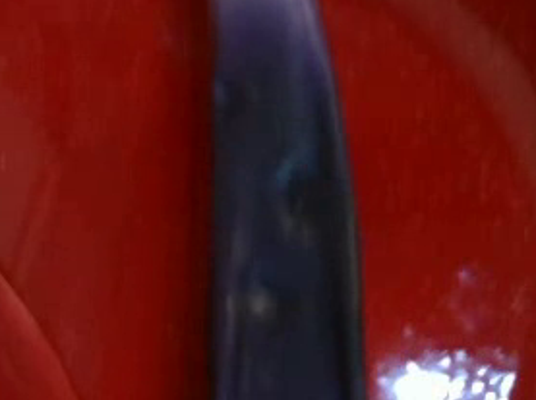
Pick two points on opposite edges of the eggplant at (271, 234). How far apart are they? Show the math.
Actual size ≈ 3.2 cm
Endpoints: (213, 236), (356, 233)
Size in the image = sqrt((356 - 213)^2 + (236 - 233)^2) = 143 px
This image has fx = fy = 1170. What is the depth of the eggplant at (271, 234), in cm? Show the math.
Depth = focal length * actual size / size in the image = 1170 * 3.2 / 143 = 26.2 cm
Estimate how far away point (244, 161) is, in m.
0.262
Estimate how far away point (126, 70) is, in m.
0.306
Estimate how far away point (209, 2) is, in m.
0.280
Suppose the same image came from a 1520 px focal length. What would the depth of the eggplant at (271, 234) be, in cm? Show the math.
Depth = focal length * actual size / size in the image = 1520 * 3.2 / 143 = 34.0 cm
